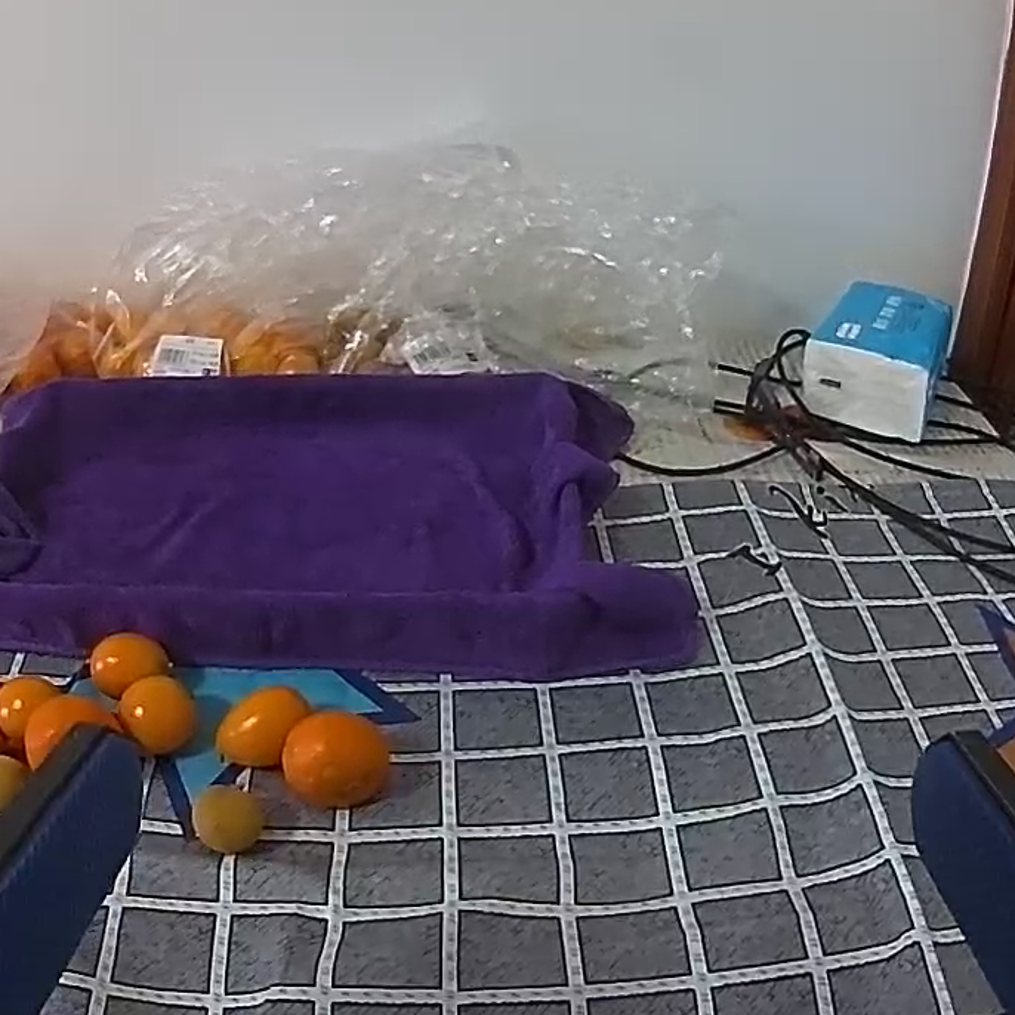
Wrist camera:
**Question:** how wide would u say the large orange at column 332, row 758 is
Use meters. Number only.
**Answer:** 0.041

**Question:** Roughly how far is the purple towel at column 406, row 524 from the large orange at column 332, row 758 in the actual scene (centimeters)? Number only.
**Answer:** 17.6

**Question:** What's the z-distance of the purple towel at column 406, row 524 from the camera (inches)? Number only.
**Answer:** 19.0

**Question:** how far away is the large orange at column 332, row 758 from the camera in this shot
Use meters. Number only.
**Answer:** 0.326

